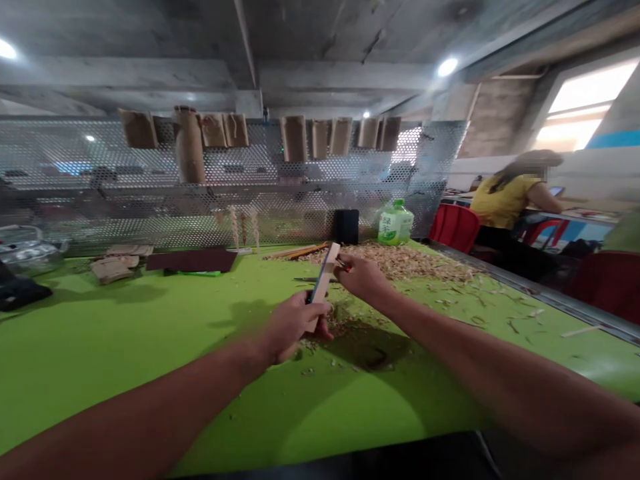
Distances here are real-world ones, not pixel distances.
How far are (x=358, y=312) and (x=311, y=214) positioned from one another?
0.49m

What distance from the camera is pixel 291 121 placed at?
0.57 m

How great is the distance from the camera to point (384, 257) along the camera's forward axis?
2.128 ft

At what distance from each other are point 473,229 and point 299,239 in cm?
140.3

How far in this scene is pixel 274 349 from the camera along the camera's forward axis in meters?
0.24

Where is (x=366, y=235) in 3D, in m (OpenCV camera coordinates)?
(0.182, -0.026, 0.886)

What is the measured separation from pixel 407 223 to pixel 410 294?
35.4 centimetres

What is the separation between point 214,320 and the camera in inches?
14.59

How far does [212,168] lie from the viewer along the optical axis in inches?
264.76

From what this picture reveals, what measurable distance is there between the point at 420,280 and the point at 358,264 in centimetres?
26.3

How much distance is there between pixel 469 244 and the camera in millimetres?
1668

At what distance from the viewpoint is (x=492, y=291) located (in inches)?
20.05

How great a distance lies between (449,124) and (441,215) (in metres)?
1.25

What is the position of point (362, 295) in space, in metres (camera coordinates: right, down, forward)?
(0.067, 0.118, 0.348)

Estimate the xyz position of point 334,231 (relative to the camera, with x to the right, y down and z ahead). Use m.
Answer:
(0.050, -0.040, 0.779)

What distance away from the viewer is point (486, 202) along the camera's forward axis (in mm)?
1687

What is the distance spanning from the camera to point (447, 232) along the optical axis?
177.5 cm

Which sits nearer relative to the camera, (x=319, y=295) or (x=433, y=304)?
(x=319, y=295)

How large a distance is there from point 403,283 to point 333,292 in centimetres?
17.9
